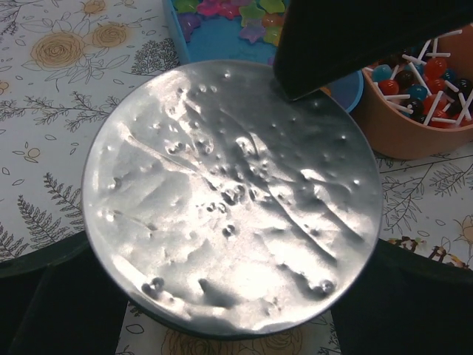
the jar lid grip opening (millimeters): 80
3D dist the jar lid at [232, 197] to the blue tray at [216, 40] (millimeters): 194
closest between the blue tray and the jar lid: jar lid
